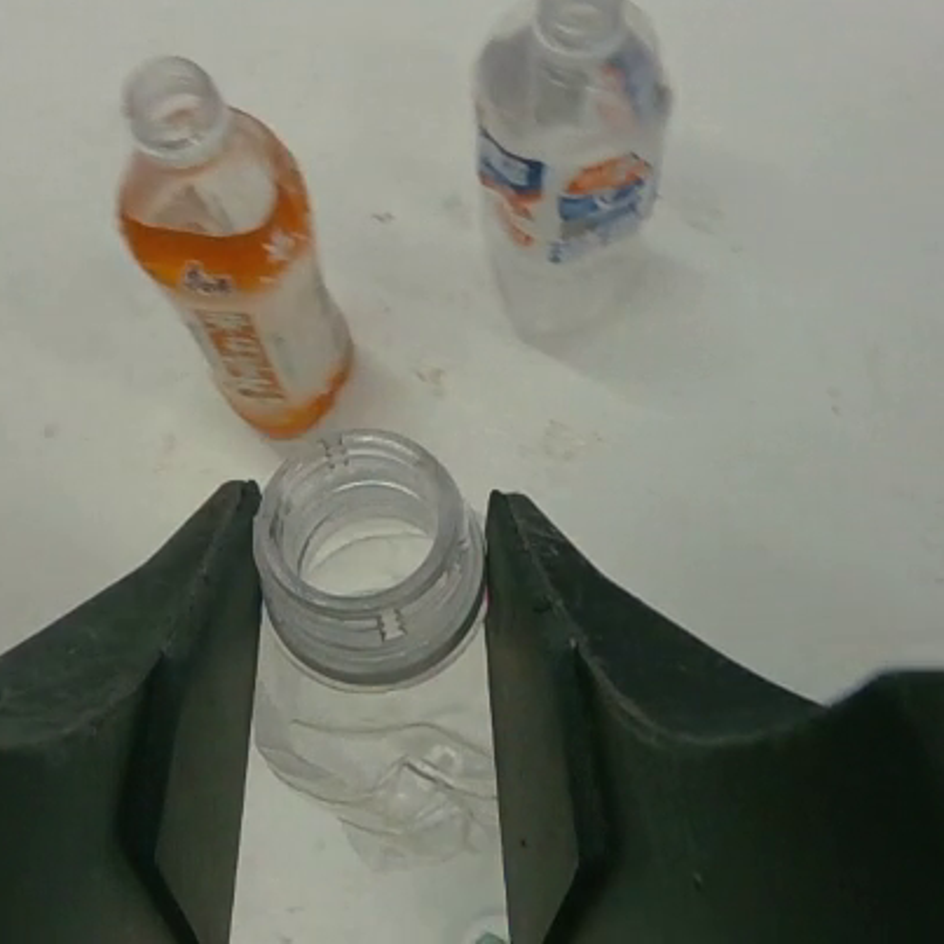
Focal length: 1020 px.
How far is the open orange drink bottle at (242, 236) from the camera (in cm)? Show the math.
Actual size ≈ 6.0 cm
Edge pixels: (161, 290), (308, 193)
Size in the image = sqrt((308 - 161)^2 + (290 - 193)^2) = 176 px
Depth = focal length * actual size / size in the image = 1020 * 6.0 / 176 = 34.8 cm
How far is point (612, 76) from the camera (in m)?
0.343
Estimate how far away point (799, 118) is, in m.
0.529
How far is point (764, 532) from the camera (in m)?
0.446
